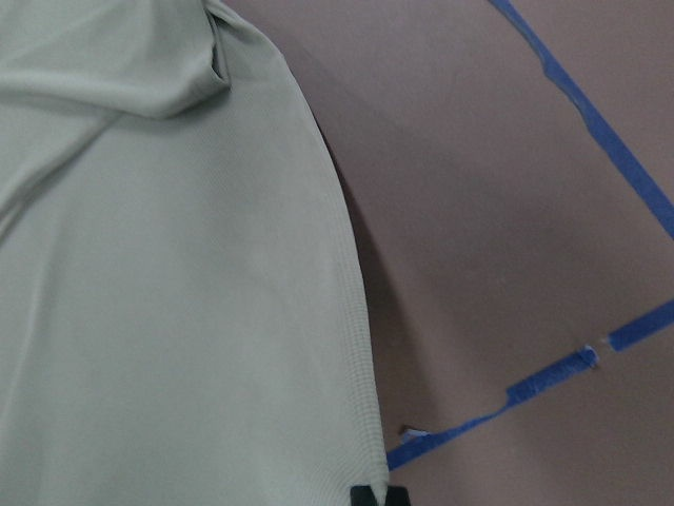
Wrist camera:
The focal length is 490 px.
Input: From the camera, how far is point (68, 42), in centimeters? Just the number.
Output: 41.6
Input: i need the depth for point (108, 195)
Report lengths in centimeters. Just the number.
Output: 38.2
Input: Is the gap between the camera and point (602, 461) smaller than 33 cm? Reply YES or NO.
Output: YES
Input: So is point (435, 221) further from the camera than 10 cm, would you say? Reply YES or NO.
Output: YES
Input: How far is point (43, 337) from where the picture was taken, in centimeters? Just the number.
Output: 39.1
